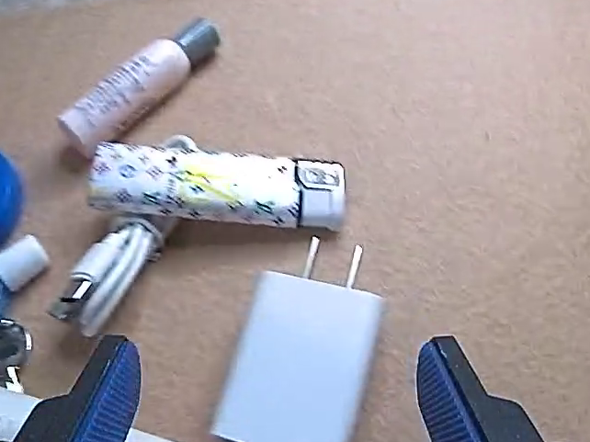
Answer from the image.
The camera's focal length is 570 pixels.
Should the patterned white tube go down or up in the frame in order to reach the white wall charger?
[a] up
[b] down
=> [b] down
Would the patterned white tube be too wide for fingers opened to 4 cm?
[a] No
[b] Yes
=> [a] No
